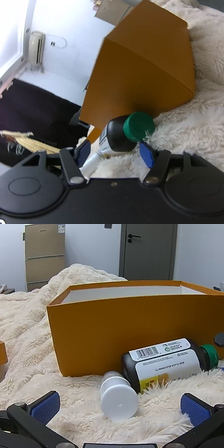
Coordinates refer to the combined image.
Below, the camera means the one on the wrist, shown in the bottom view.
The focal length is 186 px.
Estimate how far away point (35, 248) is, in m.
1.383
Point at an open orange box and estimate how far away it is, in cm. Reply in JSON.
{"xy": [139, 325], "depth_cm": 25.2}
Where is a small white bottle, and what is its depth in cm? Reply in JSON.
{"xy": [119, 400], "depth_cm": 16.1}
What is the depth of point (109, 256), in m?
2.038
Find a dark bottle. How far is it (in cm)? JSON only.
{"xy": [165, 362], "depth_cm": 21.4}
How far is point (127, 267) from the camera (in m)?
2.148
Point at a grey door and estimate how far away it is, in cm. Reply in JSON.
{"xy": [148, 229], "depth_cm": 194.5}
